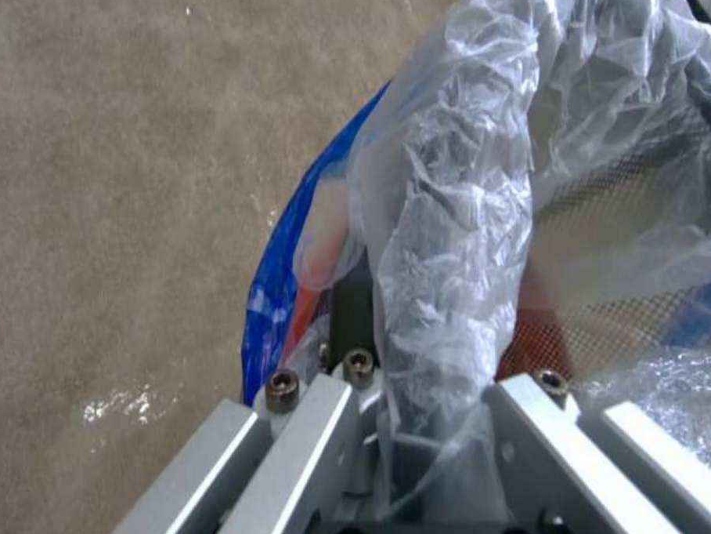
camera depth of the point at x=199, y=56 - 65.1 cm.
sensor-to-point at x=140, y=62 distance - 59.2 cm.
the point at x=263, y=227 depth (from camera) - 58.4 cm.
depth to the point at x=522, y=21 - 11.8 cm.
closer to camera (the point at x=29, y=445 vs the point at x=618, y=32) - The point at x=618, y=32.
